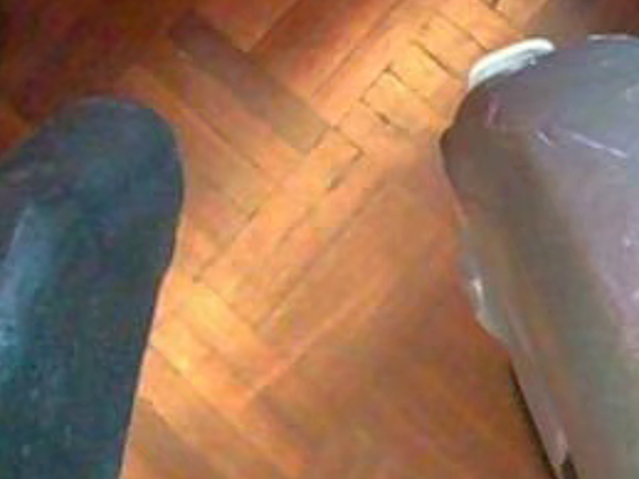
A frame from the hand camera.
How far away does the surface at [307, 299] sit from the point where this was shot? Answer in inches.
24.9 in from the camera.

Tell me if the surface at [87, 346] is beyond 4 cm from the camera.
Yes

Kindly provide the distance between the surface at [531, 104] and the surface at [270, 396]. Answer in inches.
18.1 in

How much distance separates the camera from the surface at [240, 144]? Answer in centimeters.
Depth: 65.0 cm.

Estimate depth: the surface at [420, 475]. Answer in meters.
The camera is 0.612 m from the surface at [420, 475].

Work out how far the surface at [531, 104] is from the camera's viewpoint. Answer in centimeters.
19.5 cm from the camera.

